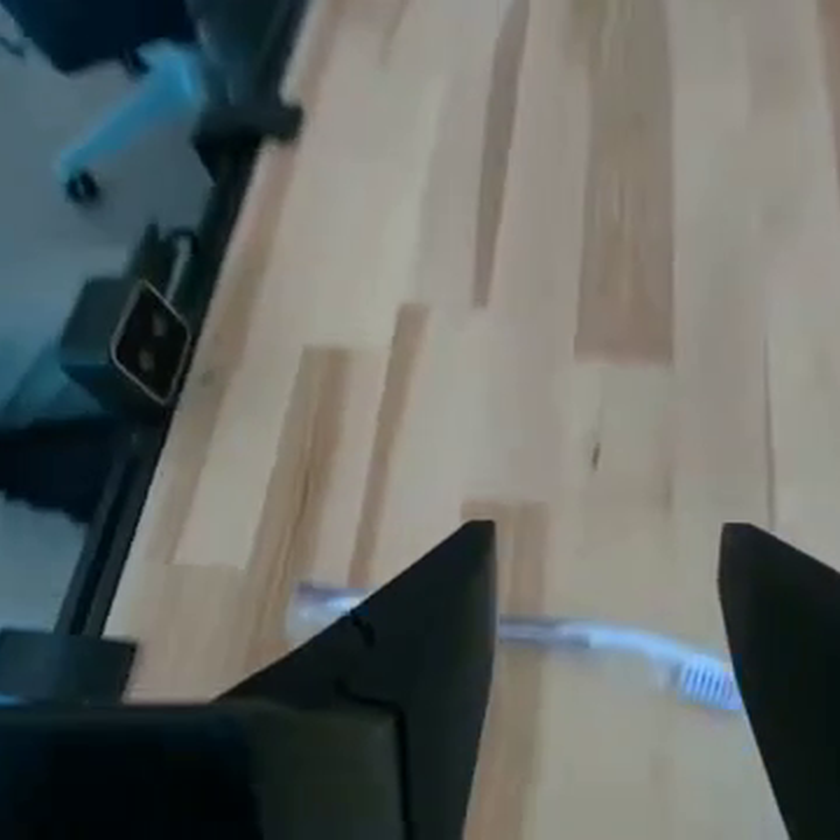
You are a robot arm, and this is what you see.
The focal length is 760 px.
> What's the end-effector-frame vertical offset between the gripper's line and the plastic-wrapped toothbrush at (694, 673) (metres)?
down by 0.132 m
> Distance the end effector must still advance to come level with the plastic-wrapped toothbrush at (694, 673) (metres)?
about 0.138 m
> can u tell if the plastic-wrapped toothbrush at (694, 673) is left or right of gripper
right
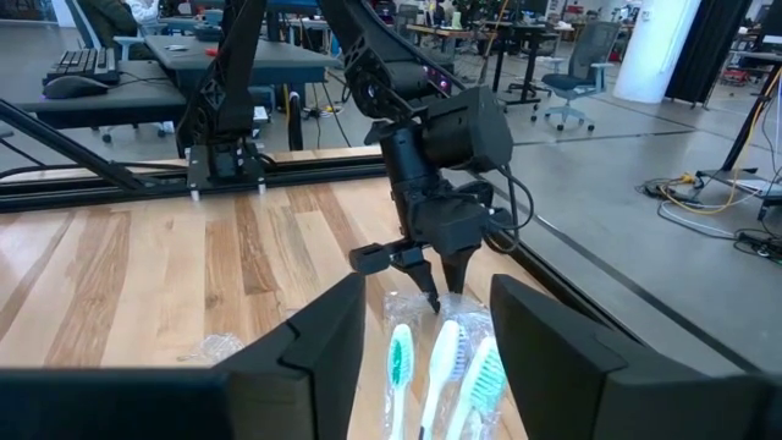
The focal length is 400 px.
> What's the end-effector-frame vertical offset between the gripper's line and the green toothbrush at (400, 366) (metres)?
down by 0.084 m
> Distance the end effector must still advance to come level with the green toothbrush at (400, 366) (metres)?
about 0.067 m
